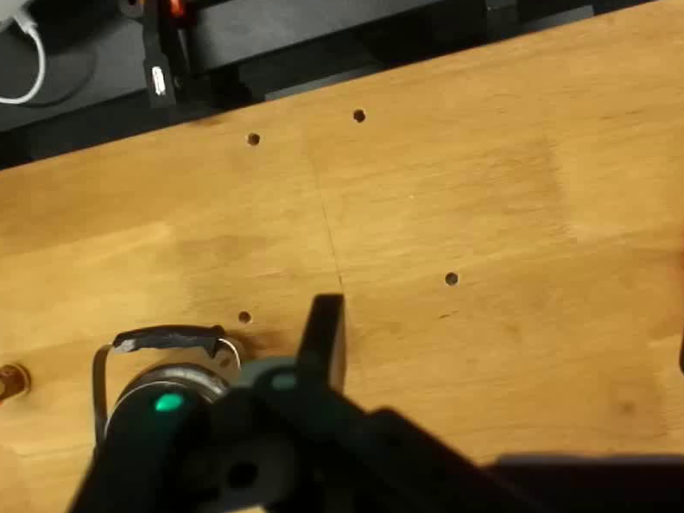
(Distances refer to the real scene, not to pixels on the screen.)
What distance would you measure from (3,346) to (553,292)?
437mm

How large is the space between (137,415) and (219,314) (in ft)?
1.279

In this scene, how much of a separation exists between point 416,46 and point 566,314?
21.7 cm

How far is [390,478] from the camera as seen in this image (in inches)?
3.25

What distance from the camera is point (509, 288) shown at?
17.02 inches

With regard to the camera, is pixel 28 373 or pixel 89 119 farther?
pixel 28 373

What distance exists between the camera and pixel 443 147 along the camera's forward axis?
1.416 feet

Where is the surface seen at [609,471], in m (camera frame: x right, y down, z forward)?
(0.040, 0.032, 0.091)

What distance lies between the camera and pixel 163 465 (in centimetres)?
9.4

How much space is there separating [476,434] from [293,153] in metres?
0.242

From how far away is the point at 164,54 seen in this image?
0.440 metres

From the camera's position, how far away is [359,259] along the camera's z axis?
457mm

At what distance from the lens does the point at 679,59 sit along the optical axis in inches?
15.17

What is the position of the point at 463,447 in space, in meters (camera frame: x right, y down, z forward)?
(0.089, 0.140, 0.457)

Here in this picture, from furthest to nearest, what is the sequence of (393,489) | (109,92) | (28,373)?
(28,373)
(109,92)
(393,489)

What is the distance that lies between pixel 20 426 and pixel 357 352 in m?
0.296

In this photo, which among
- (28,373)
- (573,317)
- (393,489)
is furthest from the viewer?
(28,373)

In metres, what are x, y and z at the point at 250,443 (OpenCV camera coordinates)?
(-0.015, 0.032, 0.112)

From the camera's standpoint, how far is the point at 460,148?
42.8cm

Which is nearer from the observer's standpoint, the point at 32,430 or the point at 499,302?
the point at 499,302

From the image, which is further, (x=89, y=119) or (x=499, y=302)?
(x=89, y=119)

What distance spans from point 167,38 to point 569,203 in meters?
0.297

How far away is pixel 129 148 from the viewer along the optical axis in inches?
19.40
